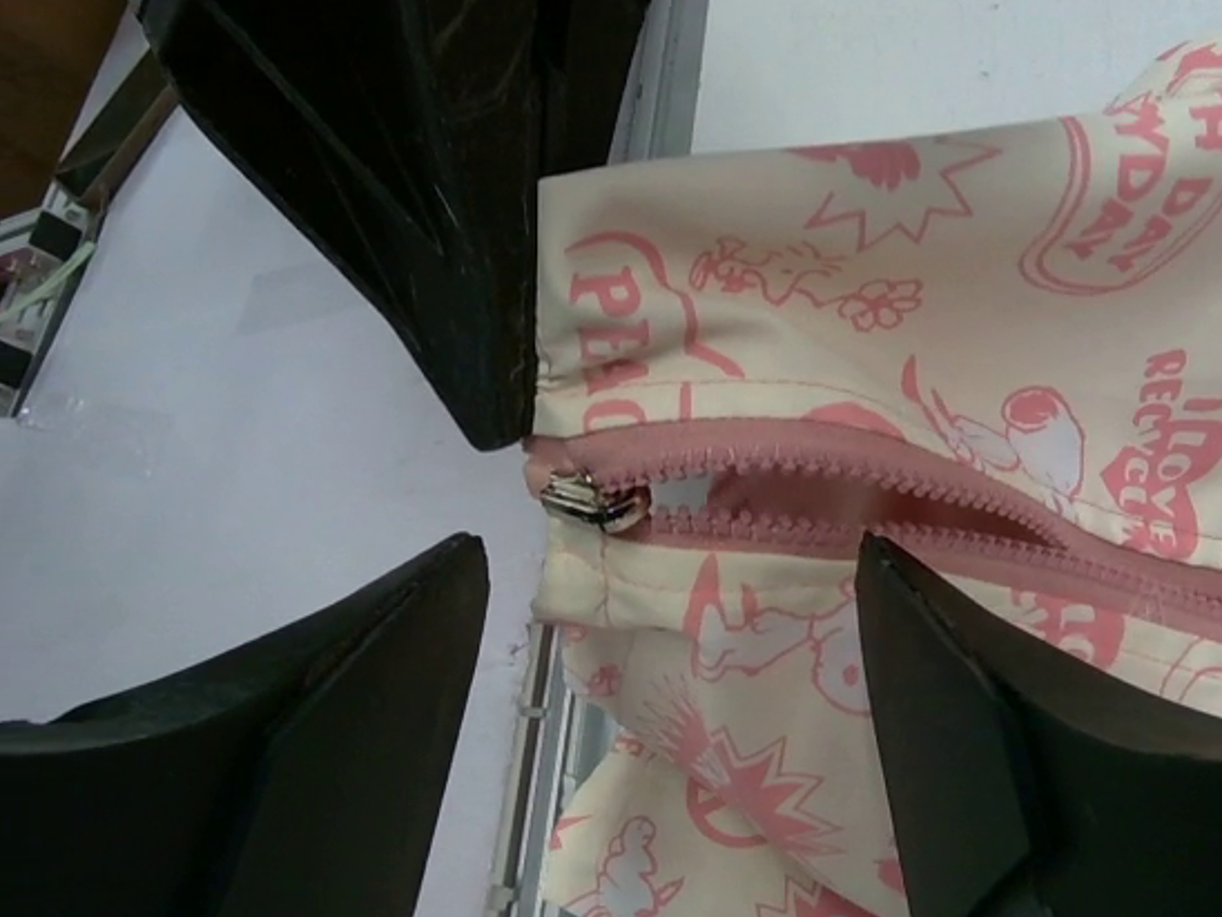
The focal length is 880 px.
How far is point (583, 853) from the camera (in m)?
0.257
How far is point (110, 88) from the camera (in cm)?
78.1
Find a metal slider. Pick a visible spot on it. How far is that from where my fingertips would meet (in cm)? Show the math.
Where the fingertips would meet: pixel (670, 555), depth ≈ 14.9 cm
Metal slider: pixel (587, 498), depth ≈ 14.7 cm
Forward = object depth − fingertip depth = 14.7 − 14.9 = -0.2 cm
Right of the fingertips ≈ -1.4 cm
Down from the fingertips ≈ -1.0 cm
Distance = √(forward² + right² + down²) = √((-0.2)² + (-1.4)² + (-1.0)²) = 1.7 cm
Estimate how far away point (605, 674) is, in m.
0.177
